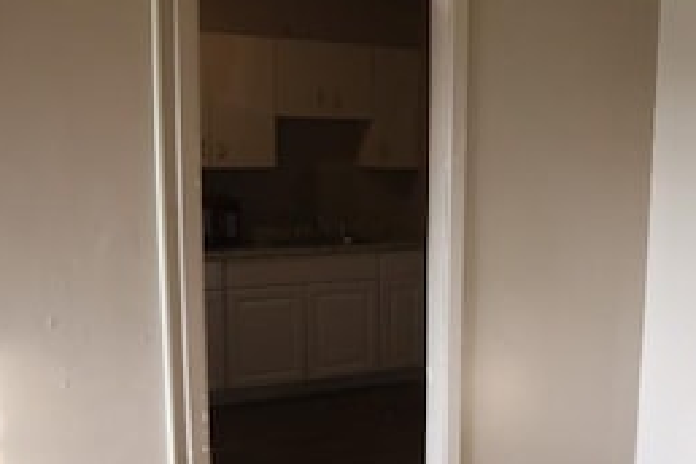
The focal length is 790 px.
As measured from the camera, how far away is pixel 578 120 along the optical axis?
2.90 metres

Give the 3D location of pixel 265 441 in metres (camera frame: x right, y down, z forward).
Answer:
(-0.38, 1.04, 4.05)

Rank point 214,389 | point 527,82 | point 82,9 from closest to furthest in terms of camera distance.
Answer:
point 82,9
point 527,82
point 214,389

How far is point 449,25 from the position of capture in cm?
269

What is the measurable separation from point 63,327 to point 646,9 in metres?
2.31

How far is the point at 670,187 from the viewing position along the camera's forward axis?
292cm

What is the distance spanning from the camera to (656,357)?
9.89 ft

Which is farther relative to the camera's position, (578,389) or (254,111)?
(254,111)

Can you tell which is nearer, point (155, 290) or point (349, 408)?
point (155, 290)

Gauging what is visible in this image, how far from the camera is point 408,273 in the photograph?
15.8 feet

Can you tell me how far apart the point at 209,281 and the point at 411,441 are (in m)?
1.36

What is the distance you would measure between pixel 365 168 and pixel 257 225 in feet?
2.53

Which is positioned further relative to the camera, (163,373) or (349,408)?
(349,408)

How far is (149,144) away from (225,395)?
239 centimetres

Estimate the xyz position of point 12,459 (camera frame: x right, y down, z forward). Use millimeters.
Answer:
(-917, 648, 2454)

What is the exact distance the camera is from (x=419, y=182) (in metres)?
5.08

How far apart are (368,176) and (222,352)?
159cm

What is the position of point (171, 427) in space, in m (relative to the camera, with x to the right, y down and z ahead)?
(-0.52, 0.60, 2.57)

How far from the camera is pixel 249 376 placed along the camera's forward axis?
4.51 meters

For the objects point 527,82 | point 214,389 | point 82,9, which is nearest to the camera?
point 82,9

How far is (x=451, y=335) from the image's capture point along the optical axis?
2.81 metres

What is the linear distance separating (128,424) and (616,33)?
2172 millimetres

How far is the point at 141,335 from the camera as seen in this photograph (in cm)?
253
